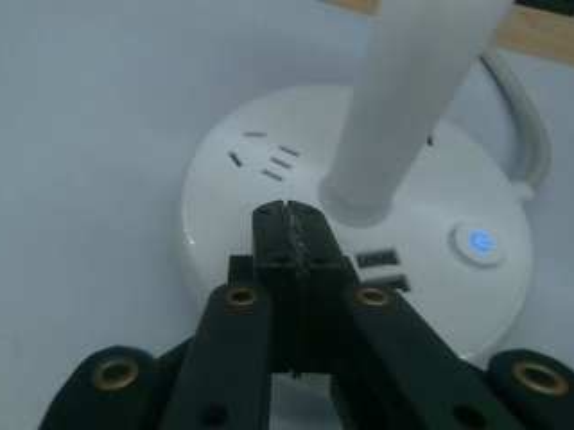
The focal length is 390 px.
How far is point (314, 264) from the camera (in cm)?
7.9
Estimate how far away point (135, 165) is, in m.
0.172
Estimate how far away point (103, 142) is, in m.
0.179
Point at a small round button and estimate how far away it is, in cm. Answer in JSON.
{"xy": [476, 242], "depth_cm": 12.2}
